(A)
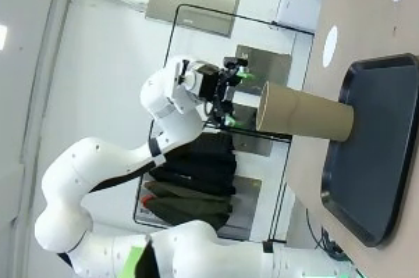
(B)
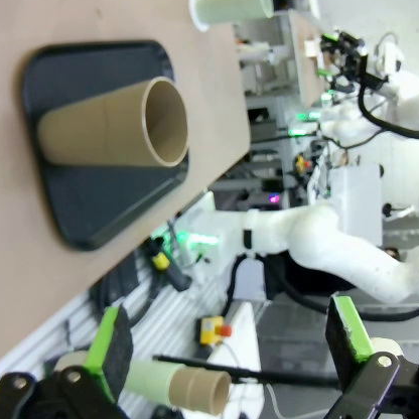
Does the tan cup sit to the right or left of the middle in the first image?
right
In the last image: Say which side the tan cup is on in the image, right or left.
left
